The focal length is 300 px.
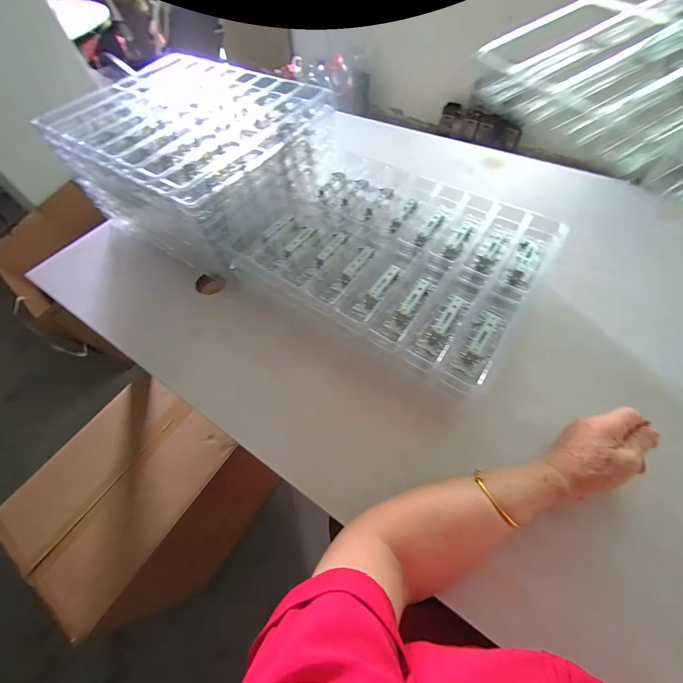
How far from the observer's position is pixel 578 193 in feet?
2.034

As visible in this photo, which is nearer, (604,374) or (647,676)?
(647,676)

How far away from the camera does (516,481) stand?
0.332 meters

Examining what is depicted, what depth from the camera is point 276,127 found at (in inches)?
19.97

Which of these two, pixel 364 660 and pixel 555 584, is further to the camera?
pixel 555 584

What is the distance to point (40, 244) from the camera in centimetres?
124.5

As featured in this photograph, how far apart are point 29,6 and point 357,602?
228.3 cm

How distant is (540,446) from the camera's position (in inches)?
15.69

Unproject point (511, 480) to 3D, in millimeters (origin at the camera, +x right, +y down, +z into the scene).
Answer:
(189, 155, 335)

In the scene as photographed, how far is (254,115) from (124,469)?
808 millimetres

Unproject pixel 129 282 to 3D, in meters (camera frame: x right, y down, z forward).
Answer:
(-0.478, -0.133, 0.676)

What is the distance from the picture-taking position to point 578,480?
1.056 feet

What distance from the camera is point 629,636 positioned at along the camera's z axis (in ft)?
1.055

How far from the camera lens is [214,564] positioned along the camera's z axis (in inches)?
35.62

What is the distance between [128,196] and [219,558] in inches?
38.73

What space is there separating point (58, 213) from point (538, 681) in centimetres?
195.4

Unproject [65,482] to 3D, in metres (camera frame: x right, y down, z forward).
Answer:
(-0.644, 0.329, 0.700)

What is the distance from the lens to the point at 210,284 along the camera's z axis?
0.604 meters

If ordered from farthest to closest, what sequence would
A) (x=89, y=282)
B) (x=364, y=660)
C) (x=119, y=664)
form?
(x=119, y=664) > (x=89, y=282) > (x=364, y=660)

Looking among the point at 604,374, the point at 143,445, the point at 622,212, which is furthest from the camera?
the point at 143,445

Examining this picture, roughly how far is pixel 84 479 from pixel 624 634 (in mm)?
992

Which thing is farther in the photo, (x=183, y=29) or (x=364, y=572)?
(x=183, y=29)
